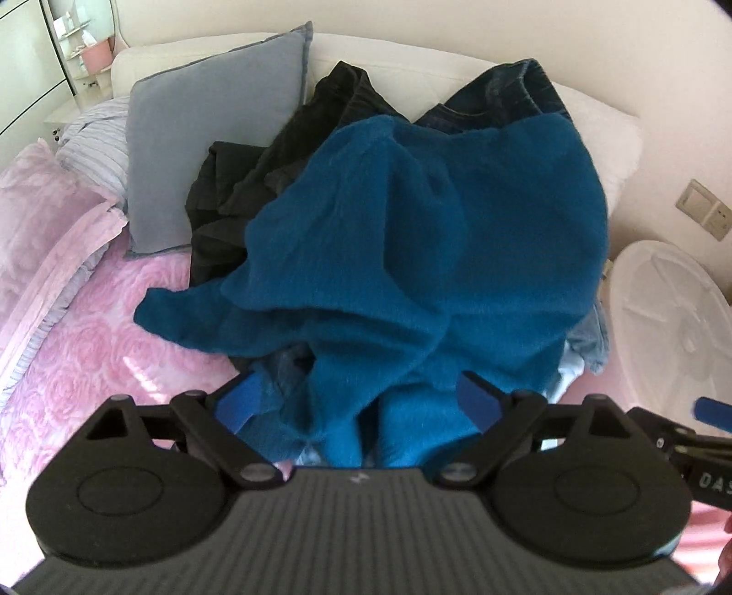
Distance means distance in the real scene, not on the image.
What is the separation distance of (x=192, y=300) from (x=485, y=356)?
43.8 centimetres

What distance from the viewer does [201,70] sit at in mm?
469

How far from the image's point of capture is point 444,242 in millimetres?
273

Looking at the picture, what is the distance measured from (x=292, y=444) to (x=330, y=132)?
0.437m

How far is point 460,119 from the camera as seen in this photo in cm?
41.9

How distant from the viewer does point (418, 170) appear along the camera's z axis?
300 millimetres

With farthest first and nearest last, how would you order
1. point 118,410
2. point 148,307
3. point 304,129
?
point 148,307, point 304,129, point 118,410

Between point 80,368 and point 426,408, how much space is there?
616 mm

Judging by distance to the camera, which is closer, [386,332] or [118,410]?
[118,410]

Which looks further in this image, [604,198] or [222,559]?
[604,198]

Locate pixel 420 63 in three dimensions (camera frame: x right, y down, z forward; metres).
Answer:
(0.102, -0.380, 0.459)

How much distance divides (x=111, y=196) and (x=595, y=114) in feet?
2.929

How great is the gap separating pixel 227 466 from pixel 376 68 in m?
0.585

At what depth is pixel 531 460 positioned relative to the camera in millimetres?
60

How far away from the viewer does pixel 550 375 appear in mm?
366

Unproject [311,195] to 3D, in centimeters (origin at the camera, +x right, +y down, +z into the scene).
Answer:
(-4.3, -9.5, 30.8)

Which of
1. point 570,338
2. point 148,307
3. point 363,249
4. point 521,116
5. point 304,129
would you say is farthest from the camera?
point 148,307

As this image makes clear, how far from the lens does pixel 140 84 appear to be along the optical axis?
508 mm

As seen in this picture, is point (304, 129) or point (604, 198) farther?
point (304, 129)

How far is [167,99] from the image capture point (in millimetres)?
479

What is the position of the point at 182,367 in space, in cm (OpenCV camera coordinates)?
(-28.3, 11.4, 49.3)

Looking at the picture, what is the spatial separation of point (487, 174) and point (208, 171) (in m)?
0.373

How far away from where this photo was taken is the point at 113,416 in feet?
0.248
